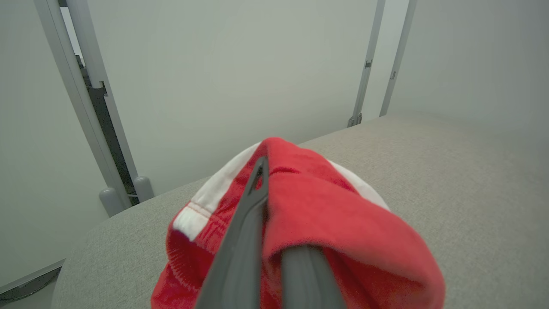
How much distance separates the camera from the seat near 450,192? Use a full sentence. The range from the camera to the seat near 450,192 is 0.343 metres.
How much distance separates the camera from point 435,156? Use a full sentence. The range from the camera to point 435,156 is 0.453 metres.
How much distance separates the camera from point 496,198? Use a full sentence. The range from the camera to point 496,198 is 0.336 metres.
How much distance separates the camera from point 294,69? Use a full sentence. The range from the camera to point 294,69 is 0.755 metres.
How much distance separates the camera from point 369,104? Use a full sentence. The range from the camera to point 369,104 is 1.151 metres.
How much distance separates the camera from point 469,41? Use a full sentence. The range from the camera to point 469,41 is 0.703 metres.
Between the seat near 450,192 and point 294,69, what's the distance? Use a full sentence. A string stretched from the seat near 450,192 to point 294,69 would measure 0.596 metres.
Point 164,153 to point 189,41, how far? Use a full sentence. From point 164,153 to point 189,41 it is 0.305 metres.
